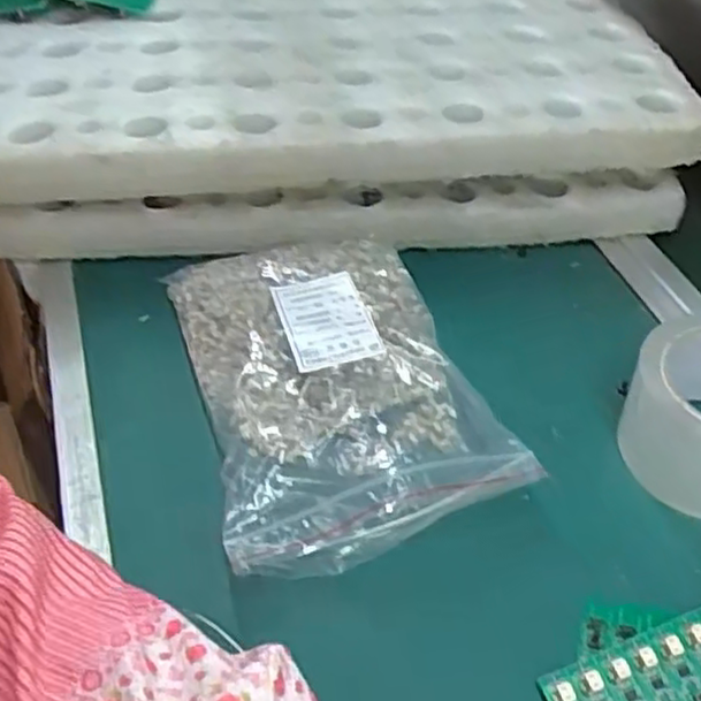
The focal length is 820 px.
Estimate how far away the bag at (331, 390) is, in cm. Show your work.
Edge pixels: (275, 248), (349, 570)
True size ~ 19.2 cm
Apparent size = sqrt((349 - 275)**2 + (570 - 248)**2) = 330 px
Distance from the camera = focal length * true size / apparent size = 820 * 19.2 / 330 = 47.7 cm
